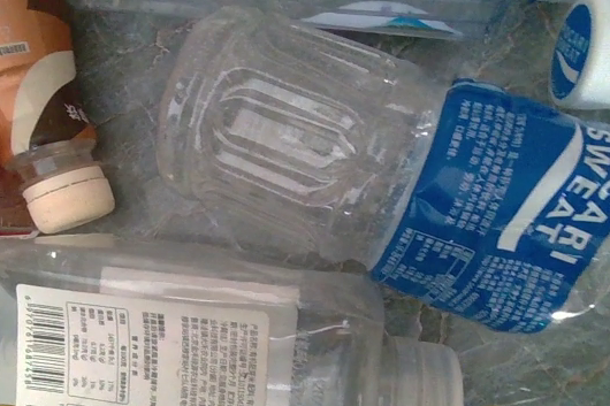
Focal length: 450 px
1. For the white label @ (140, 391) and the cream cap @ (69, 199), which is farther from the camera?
The cream cap
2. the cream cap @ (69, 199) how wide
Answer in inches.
0.8 inches
